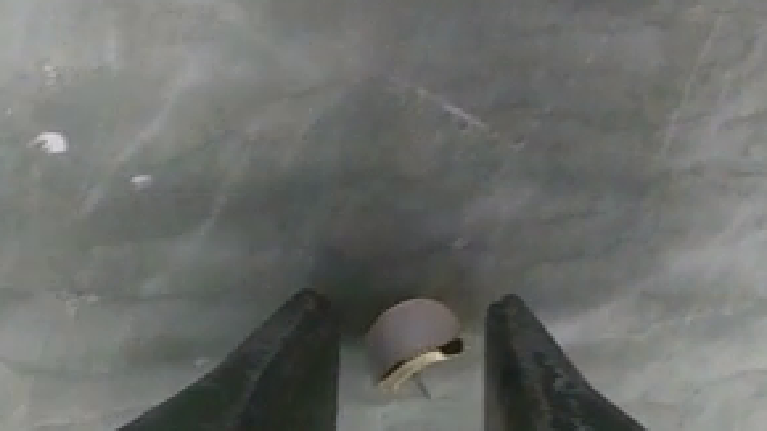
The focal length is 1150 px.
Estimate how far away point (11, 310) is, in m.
0.14
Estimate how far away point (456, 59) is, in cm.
13.6
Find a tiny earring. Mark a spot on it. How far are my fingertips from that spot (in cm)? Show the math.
Where the fingertips would meet: pixel (407, 313), depth ≈ 14.9 cm
Tiny earring: pixel (411, 339), depth ≈ 15.0 cm
Ahead = object depth - fingertip depth = 15.0 - 14.9 = 0.1 cm
Right of the fingertips ≈ 0.0 cm
Down from the fingertips ≈ 0.4 cm
Total distance = sqrt(ahead^2 + right^2 + down^2) = sqrt(0.1^2 + 0.0^2 + 0.4^2) = 0.4 cm
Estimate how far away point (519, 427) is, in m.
0.10
